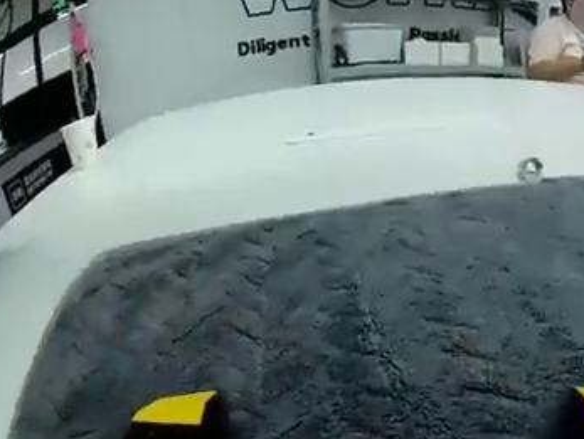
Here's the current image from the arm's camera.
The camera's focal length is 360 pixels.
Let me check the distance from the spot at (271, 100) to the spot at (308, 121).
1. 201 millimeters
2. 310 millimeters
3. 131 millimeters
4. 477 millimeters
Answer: 2.
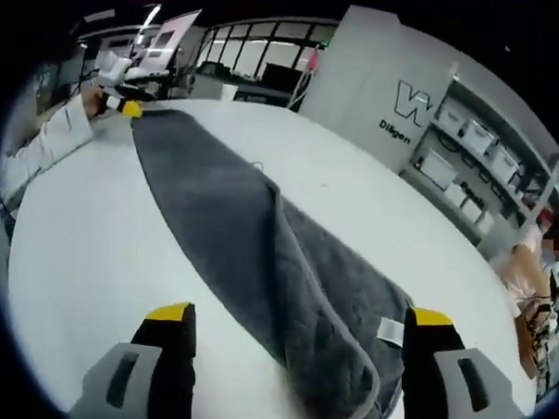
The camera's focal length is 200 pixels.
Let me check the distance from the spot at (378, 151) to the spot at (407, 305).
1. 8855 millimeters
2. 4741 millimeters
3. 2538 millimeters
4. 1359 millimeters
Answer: 3.
